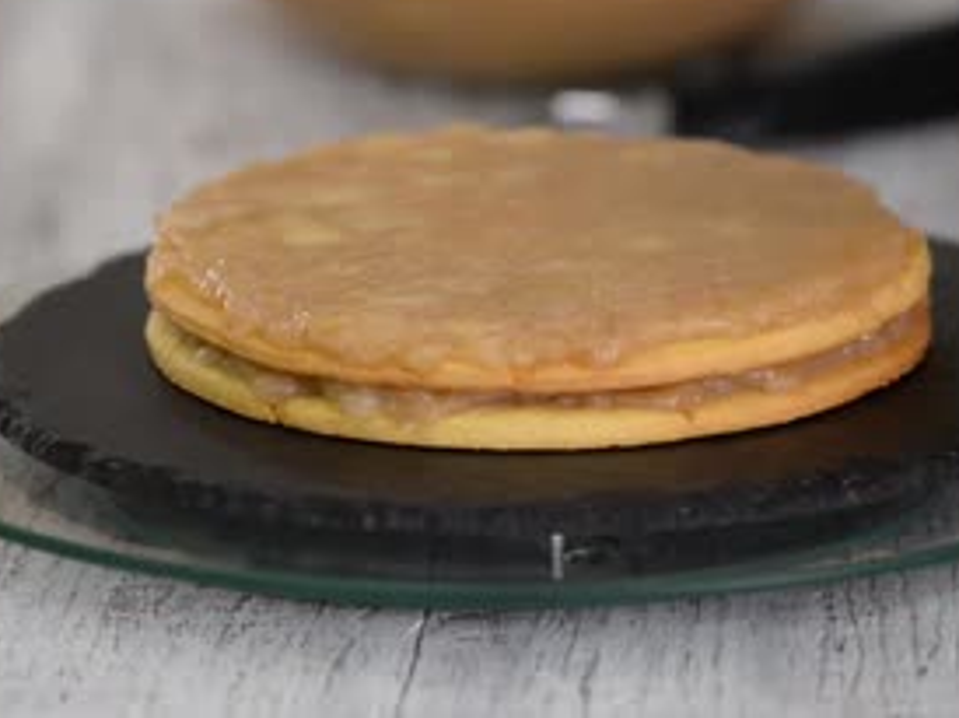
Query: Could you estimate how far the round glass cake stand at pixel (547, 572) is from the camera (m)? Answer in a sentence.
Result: The round glass cake stand at pixel (547, 572) appears at a camera distance of 1.01 m.
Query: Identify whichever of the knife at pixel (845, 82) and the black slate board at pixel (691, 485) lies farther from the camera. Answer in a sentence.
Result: Between the knife at pixel (845, 82) and the black slate board at pixel (691, 485), the one lying at greater depth is the knife.
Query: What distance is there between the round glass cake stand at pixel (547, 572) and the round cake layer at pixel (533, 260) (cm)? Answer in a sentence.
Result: The direct distance between the round glass cake stand at pixel (547, 572) and the round cake layer at pixel (533, 260) works out to 10 cm.
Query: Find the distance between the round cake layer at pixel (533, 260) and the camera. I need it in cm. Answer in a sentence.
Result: The round cake layer at pixel (533, 260) appears at a camera distance of 109 cm.
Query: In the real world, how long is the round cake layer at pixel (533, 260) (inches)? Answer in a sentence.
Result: Based on the photo, the length of the round cake layer at pixel (533, 260) is estimated at 7 in.
